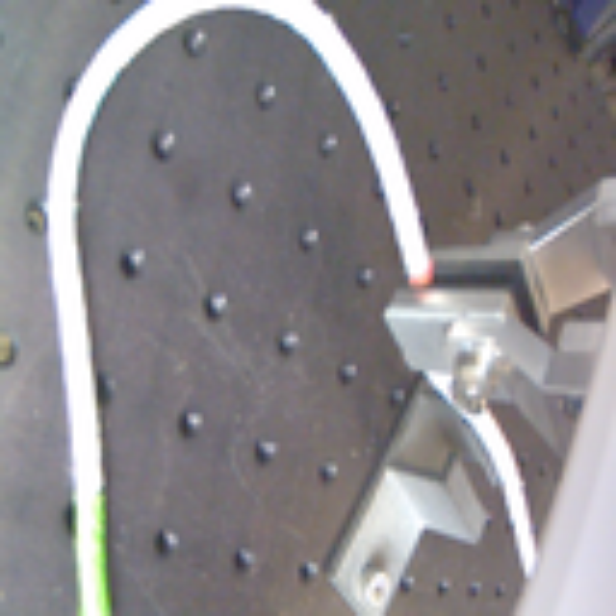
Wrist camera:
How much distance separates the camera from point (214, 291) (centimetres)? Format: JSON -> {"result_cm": 13.4}
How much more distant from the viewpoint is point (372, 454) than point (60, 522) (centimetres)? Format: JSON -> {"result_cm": 6.0}
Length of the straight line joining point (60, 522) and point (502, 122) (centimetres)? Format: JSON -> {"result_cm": 21.6}
